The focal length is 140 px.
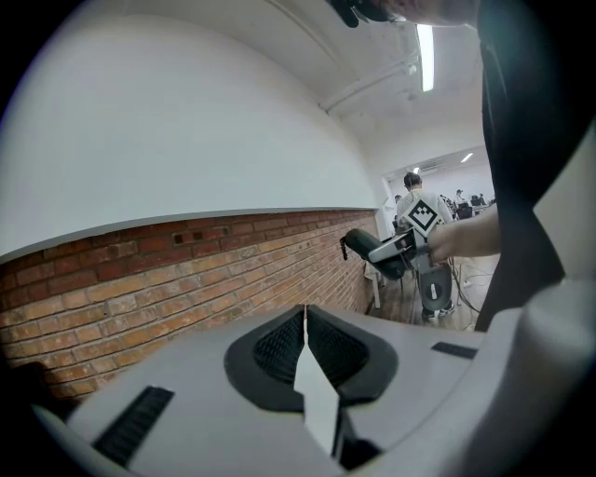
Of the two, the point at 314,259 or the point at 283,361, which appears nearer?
the point at 283,361

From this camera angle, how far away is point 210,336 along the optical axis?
60 millimetres

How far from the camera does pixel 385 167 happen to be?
2559 mm

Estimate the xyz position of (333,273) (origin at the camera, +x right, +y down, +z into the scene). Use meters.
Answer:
(0.294, 0.310, 1.183)

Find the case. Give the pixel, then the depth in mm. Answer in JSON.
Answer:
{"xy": [365, 245], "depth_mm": 305}

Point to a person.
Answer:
(412, 200)

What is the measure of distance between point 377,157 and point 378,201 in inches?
38.21

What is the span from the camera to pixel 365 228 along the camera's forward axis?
6.982ft

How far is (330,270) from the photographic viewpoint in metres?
1.143

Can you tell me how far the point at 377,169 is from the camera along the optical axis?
2650 mm

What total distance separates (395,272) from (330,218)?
1.052 meters

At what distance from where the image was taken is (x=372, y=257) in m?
0.274

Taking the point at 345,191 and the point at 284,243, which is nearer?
the point at 284,243

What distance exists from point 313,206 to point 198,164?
0.639 metres

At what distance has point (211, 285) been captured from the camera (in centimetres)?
49.4

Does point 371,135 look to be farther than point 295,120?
Yes

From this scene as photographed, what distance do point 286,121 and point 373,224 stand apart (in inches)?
97.87

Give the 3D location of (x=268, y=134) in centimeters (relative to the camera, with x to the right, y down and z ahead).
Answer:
(-17.2, -56.7, 66.1)

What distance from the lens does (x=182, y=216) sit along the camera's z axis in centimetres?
37.0
